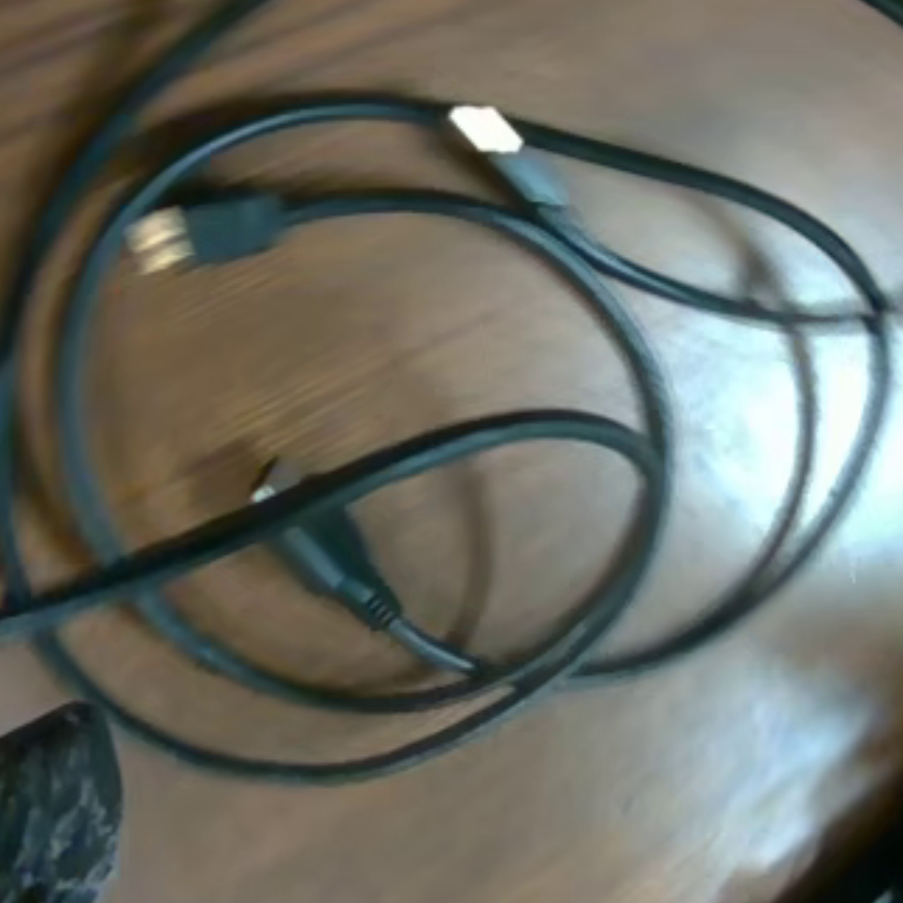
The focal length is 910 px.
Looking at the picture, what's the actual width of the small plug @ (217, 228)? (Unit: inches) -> 0.6 in
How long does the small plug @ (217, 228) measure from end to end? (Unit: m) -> 0.034 m
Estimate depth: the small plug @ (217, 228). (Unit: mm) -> 197 mm
